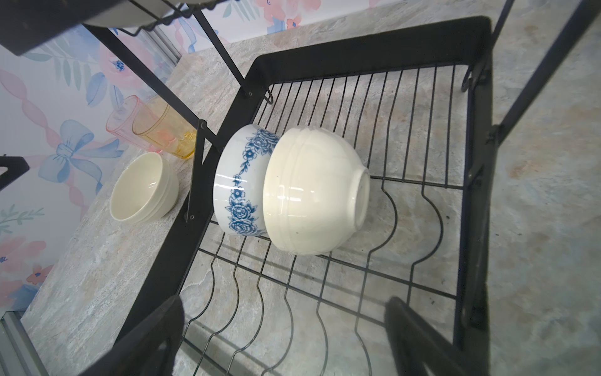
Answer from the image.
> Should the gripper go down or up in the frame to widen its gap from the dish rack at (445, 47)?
down
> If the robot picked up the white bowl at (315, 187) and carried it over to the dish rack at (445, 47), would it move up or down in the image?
up
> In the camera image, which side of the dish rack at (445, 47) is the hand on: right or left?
left
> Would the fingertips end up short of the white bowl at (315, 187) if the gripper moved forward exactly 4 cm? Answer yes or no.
Yes.
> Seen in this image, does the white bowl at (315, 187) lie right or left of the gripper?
right
